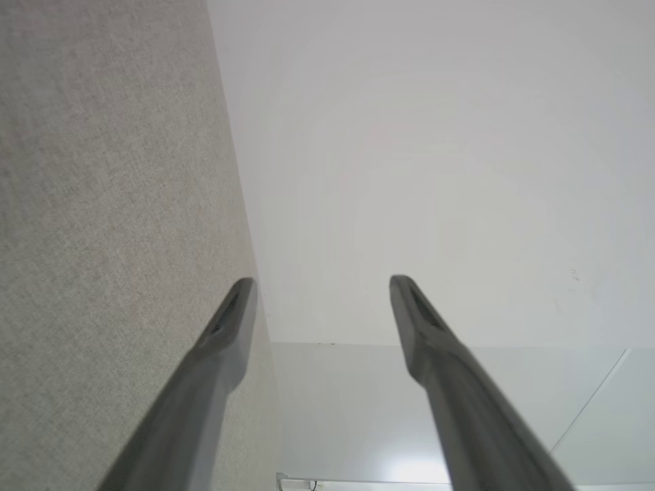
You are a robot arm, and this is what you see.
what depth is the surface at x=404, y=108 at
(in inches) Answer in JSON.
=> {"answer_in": 15.7}
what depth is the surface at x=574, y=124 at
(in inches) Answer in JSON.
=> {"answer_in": 15.7}
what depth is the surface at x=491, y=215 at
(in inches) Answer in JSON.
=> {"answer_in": 18.4}
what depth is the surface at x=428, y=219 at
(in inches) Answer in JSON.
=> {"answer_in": 19.1}
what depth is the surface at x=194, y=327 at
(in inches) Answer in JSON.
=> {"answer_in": 9.6}
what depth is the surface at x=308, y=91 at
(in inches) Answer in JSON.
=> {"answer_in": 15.8}
